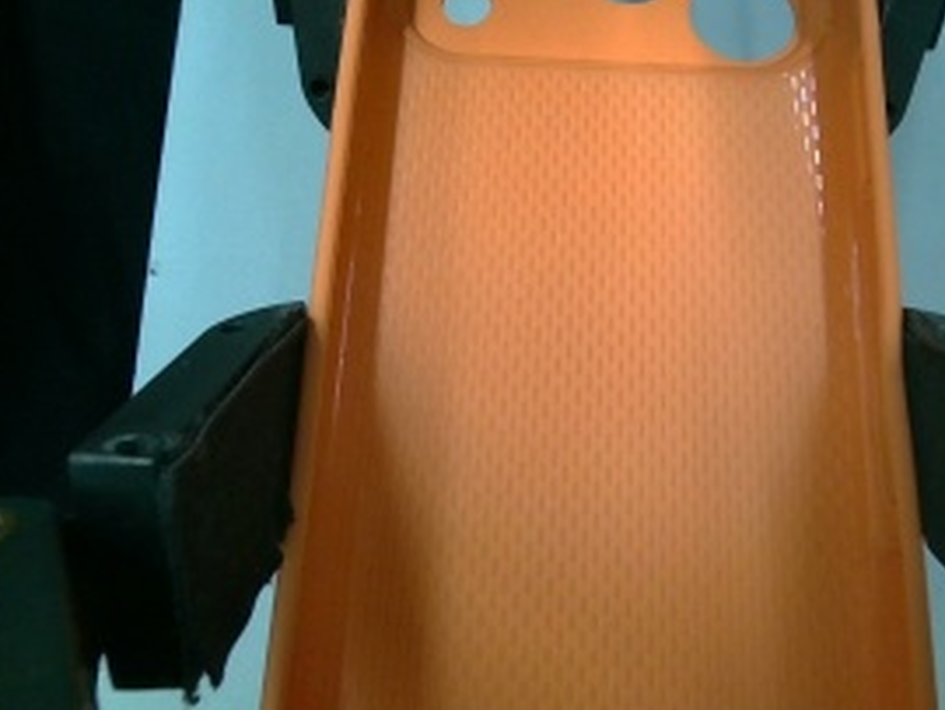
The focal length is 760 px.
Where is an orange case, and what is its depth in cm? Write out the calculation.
Position in the image: (607, 529)
Edges: (316, 290), (894, 290)
Span in the image = 894 − 316 = 578 px
Physical span ≈ 6.3 cm
Depth = focal length × physical span / span in the image = 760 × 6.3 / 578 = 8.3 cm
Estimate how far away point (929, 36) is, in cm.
10.8
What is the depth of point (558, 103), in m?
0.10
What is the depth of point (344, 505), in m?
0.08
